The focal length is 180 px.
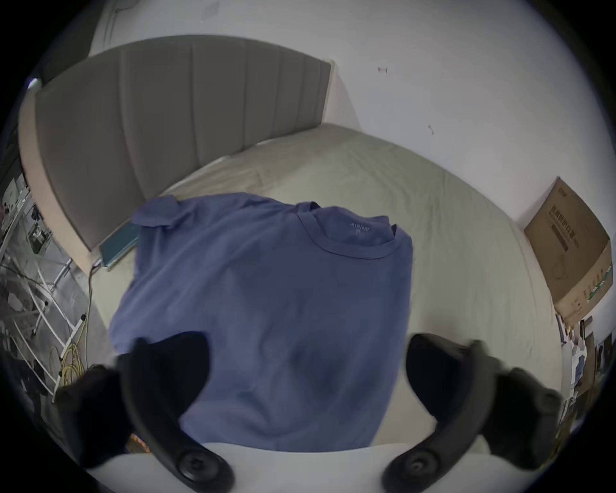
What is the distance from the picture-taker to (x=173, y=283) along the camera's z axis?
173 mm

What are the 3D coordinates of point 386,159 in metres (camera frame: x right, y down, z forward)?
(0.284, -0.319, 0.572)

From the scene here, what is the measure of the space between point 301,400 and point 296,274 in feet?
0.44

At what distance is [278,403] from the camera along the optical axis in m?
0.12

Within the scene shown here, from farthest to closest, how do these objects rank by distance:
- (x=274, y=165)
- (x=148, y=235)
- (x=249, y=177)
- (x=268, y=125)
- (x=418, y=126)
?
(x=418, y=126) > (x=268, y=125) > (x=274, y=165) > (x=249, y=177) > (x=148, y=235)

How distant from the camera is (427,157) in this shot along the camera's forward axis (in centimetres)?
77.0

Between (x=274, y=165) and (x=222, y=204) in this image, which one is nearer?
(x=222, y=204)

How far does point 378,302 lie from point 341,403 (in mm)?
119

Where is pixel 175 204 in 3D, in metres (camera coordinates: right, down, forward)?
(-0.226, -0.072, 0.251)

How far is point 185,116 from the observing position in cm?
25.1

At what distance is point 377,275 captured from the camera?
0.22 metres

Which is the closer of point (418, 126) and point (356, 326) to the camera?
point (356, 326)

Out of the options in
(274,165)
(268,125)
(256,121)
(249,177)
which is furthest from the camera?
(268,125)

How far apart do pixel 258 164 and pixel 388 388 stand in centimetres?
47.7

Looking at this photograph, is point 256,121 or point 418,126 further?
point 418,126

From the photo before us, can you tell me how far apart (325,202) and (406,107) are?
0.85 meters

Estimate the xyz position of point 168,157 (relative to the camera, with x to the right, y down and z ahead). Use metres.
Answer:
(-0.284, -0.183, 0.268)

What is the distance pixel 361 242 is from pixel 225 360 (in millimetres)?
217

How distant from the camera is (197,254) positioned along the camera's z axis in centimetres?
20.3

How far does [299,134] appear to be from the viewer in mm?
622

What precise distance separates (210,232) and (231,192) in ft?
0.37

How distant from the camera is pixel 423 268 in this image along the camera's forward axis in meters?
0.26

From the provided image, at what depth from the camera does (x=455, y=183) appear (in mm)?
614
